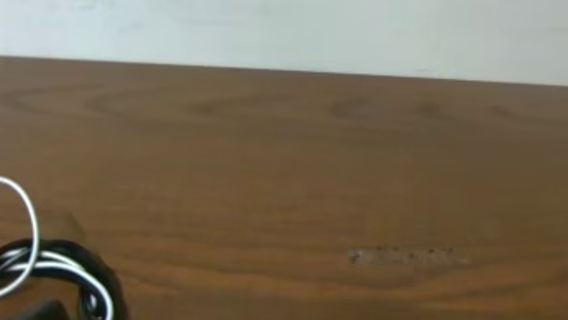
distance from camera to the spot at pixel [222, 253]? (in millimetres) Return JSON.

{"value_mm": 354}

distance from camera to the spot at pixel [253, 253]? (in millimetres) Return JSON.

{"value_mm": 353}

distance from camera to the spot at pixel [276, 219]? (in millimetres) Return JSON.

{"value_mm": 383}

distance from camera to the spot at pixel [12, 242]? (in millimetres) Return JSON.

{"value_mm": 370}

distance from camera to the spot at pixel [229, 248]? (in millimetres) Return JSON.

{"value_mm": 359}

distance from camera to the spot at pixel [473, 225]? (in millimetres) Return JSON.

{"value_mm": 374}

